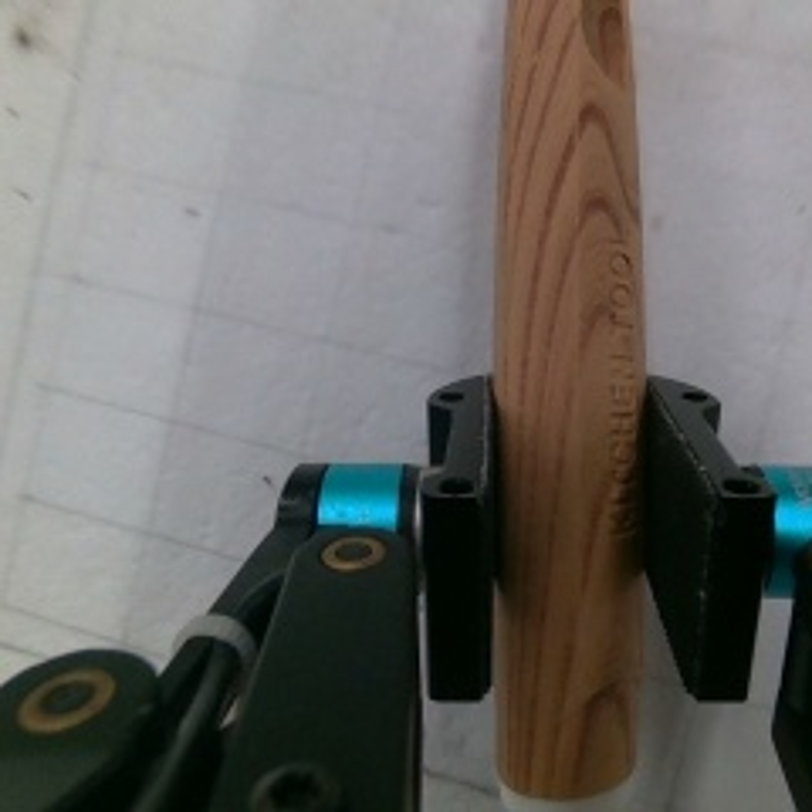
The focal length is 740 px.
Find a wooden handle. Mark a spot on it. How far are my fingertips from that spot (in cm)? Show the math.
Where the fingertips would meet: at (560, 455), depth ≈ 11.4 cm
Wooden handle: at (570, 380), depth ≈ 8.5 cm
Forward = object depth - fingertip depth = 8.5 - 11.4 = -2.9 cm
Right of the fingertips ≈ -0.1 cm
Down from the fingertips ≈ -1.0 cm
Straight-line distance = sqrt(forward^2 + right^2 + down^2) = sqrt((-2.9)^2 + (-0.1)^2 + (-1.0)^2) = 3.1 cm
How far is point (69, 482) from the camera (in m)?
0.125
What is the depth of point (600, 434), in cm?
8.5
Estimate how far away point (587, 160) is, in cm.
8.4
